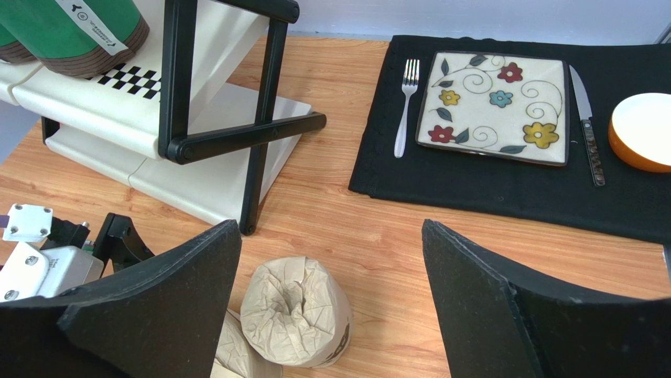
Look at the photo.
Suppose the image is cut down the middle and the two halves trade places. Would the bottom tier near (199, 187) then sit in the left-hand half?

no

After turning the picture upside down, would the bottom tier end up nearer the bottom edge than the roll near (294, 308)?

yes

